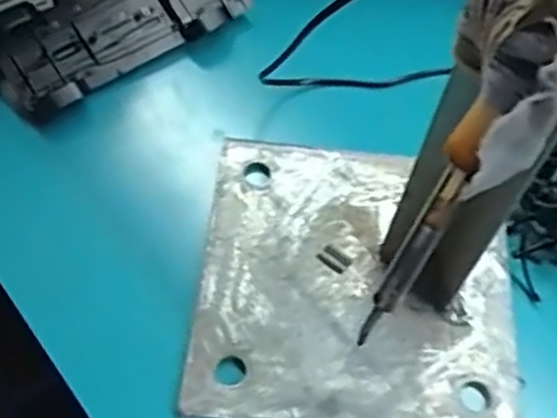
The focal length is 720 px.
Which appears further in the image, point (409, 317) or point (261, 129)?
point (261, 129)

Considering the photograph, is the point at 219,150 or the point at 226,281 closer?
the point at 226,281

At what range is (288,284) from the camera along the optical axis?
45.7 centimetres

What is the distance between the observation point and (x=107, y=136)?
522mm

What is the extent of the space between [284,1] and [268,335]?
308 mm

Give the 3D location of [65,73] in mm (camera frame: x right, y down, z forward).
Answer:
(-156, -99, 525)

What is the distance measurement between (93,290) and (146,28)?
0.683 feet

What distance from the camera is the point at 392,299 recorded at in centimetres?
33.5

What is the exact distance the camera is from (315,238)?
0.477 m

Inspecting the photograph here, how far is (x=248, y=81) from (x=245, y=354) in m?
0.226

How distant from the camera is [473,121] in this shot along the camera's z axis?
0.930 ft

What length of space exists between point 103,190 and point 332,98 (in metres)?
0.191

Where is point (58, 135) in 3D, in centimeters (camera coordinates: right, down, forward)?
(-15.9, -5.3, 52.2)

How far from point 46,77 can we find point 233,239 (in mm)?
187

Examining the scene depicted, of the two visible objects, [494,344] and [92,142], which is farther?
[92,142]

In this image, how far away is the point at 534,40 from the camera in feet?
0.843

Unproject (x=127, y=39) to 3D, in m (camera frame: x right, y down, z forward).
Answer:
(-0.114, -0.128, 0.541)

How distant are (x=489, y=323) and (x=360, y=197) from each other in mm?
117

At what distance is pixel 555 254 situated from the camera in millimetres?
467

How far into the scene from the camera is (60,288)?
18.46 inches

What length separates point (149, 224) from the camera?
490mm

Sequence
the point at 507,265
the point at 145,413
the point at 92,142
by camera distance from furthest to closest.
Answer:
the point at 92,142, the point at 507,265, the point at 145,413

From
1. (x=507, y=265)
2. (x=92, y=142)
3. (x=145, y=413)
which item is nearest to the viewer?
(x=145, y=413)
